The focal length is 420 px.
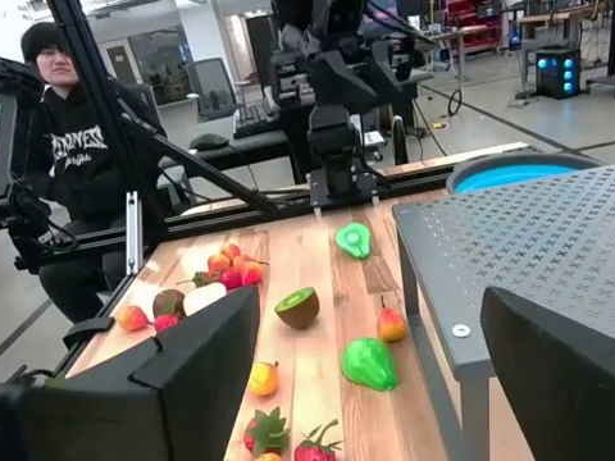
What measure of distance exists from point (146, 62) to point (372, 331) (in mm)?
5075

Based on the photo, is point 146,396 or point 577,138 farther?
point 577,138

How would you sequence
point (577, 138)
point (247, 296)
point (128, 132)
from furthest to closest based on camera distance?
point (577, 138) → point (128, 132) → point (247, 296)

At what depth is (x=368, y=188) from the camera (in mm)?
769

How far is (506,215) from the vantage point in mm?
333

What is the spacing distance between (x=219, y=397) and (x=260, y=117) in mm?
1261

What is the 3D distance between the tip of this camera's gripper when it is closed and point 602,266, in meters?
0.216

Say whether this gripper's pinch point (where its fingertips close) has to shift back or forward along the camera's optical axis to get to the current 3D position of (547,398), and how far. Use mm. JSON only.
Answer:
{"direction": "back", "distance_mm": 32}

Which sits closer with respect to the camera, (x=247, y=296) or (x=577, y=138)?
(x=247, y=296)

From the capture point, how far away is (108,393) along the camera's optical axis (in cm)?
5.0

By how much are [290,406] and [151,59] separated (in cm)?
511.1

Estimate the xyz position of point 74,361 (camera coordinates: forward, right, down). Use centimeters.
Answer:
(51.9, -28.0, 15.9)

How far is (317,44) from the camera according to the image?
18.73 inches

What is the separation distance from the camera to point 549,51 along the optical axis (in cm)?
429.9

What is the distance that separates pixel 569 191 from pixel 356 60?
0.880 ft

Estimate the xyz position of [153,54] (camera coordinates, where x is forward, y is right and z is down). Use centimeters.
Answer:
(472.4, -170.0, -195.0)

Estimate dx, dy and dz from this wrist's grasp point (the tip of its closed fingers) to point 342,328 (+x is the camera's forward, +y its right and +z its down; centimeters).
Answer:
(35.9, 2.3, 9.1)

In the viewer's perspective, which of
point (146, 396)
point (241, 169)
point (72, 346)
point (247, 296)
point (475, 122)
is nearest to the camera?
point (146, 396)

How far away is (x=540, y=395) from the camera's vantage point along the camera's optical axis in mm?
78

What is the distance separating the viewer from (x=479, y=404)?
0.219 meters

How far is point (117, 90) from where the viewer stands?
2.386 feet

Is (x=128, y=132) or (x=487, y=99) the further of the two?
(x=487, y=99)

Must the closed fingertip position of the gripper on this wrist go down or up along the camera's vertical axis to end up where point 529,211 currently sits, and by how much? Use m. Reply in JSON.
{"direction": "up", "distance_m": 0.034}

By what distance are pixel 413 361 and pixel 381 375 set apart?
0.041 metres

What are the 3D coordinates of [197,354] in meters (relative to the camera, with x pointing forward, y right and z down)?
(0.071, -0.018, 0.021)

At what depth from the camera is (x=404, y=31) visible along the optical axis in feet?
1.626

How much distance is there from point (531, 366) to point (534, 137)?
399.3cm
